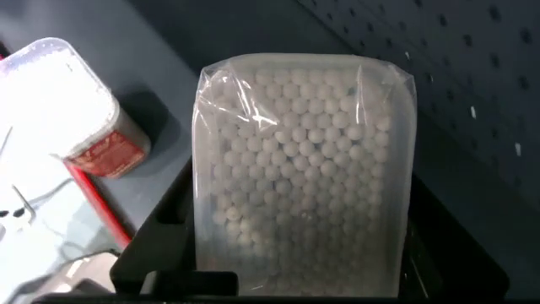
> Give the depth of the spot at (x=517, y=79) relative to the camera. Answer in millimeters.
Approximately 176 mm.
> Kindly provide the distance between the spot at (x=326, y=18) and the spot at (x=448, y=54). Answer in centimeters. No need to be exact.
Estimated: 13 cm.
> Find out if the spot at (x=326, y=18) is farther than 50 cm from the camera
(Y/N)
N
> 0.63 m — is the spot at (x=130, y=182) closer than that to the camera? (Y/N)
Y
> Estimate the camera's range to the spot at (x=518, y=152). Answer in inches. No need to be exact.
8 in or so.
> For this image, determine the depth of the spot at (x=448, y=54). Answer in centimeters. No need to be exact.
That's 21 cm.
